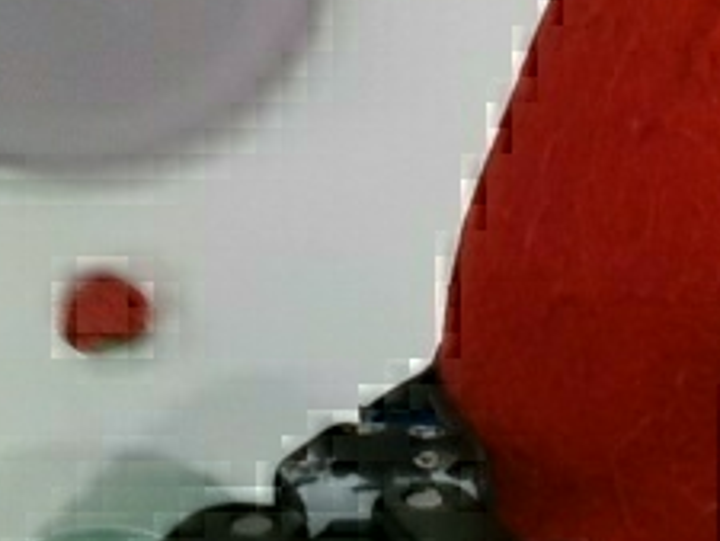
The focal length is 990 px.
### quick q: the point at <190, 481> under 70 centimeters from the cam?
yep

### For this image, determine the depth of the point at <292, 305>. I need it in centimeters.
approx. 45.3 centimeters

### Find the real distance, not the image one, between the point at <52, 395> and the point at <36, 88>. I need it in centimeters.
approx. 14.0 centimeters

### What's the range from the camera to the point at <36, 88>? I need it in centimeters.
approx. 46.0 centimeters

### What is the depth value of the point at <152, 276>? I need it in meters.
approx. 0.461 meters

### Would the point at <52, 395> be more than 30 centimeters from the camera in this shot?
yep

